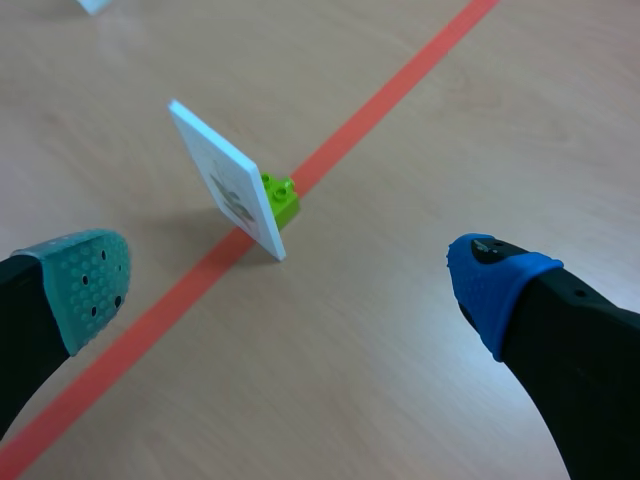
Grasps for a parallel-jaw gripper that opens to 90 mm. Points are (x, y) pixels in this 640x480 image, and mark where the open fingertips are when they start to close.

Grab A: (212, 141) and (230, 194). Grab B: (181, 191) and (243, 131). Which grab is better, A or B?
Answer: B

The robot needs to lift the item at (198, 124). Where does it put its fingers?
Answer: [[205, 190], [247, 153]]

